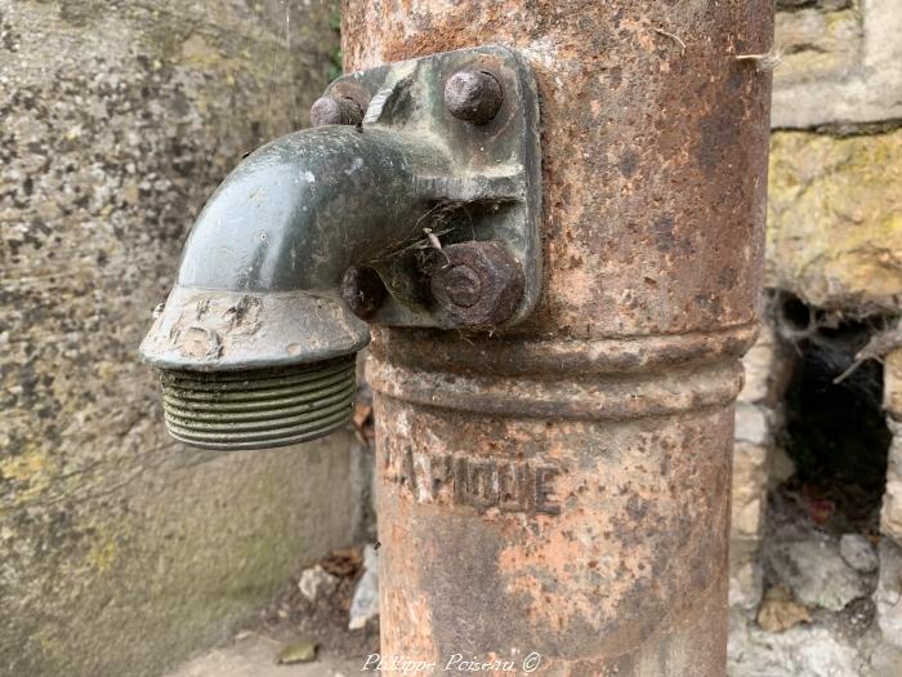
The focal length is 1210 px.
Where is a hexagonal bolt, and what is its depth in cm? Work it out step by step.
Location: (478, 284)
Edges: (431, 283), (522, 286)
Apparent size = √((522 − 431)² + (286 − 283)²) = 91 px
Actual size ≈ 2.7 cm
Distance = focal length × actual size ÷ apparent size = 1210 × 2.7 ÷ 91 = 35.9 cm
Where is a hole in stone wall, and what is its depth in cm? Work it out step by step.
Location: (834, 417)
Edges: (821, 311), (847, 530)
Apparent size = √((847 − 821)² + (530 − 311)²) = 221 px
Actual size ≈ 13.8 cm
Distance = focal length × actual size ÷ apparent size = 1210 × 13.8 ÷ 221 = 75.6 cm
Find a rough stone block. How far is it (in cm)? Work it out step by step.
Location: (816, 573)
Edges: (769, 547), (862, 596)
Apparent size = √((862 − 769)² + (596 − 547)²) = 105 px
Actual size ≈ 5.7 cm
Distance = focal length × actual size ÷ apparent size = 1210 × 5.7 ÷ 105 = 65.7 cm
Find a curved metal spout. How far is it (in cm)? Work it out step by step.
Location: (282, 286)
Edges: (192, 444), (370, 129)
Apparent size = √((370 − 192)² + (444 − 129)²) = 362 px
Actual size ≈ 9.6 cm
Distance = focal length × actual size ÷ apparent size = 1210 × 9.6 ÷ 362 = 32.1 cm
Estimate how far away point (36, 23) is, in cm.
52.2
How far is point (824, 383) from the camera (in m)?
0.763
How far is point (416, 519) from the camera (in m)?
0.414
